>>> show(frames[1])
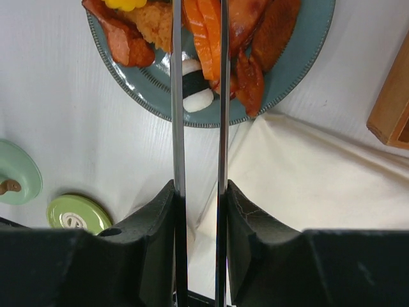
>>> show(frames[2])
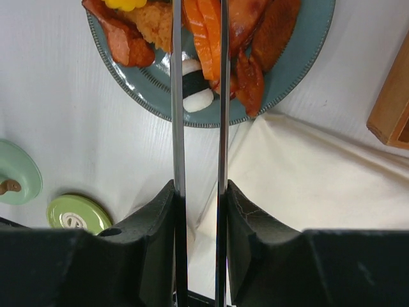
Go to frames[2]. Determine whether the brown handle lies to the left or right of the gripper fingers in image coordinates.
Left.
